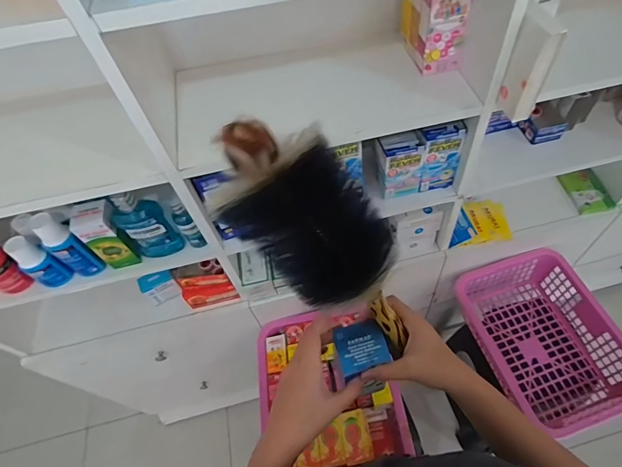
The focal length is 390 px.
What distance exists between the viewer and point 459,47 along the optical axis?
1.992 ft

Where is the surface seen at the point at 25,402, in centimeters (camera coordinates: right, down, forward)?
(-121.7, 72.7, 180.7)

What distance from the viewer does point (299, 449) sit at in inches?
15.52

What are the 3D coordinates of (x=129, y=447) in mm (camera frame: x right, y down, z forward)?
(-666, 798, 1525)

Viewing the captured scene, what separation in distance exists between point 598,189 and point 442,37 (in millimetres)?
690

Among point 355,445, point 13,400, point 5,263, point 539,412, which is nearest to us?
point 5,263

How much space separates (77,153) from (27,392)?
164.9cm

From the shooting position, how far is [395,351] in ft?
1.501

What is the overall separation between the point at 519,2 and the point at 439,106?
0.669 feet

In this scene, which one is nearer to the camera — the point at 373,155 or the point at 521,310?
the point at 373,155

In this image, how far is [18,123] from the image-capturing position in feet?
2.243

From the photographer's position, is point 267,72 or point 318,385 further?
point 267,72

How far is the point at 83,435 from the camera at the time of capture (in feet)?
4.797

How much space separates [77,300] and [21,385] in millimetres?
1149

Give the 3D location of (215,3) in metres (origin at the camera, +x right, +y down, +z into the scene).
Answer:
(-0.107, -0.261, 0.455)

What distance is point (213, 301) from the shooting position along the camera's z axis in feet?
2.990

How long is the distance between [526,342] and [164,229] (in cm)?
93.0

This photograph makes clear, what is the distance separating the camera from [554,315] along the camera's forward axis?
1.023 metres

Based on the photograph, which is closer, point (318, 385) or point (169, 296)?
point (318, 385)

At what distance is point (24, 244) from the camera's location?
26.73 inches

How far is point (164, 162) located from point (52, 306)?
61.2cm

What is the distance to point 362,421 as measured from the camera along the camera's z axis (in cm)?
82.9

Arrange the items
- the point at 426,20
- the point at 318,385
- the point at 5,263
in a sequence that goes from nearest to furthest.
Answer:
the point at 318,385, the point at 426,20, the point at 5,263
